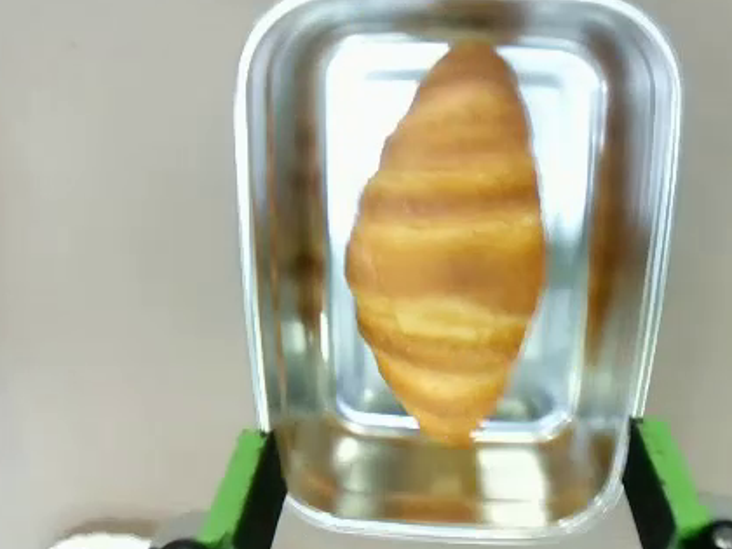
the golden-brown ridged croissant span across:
6.3 cm
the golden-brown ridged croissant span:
12.8 cm
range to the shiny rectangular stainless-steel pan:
17.6 cm
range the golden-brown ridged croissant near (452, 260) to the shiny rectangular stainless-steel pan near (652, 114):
7.6 cm
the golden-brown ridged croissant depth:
19.1 cm
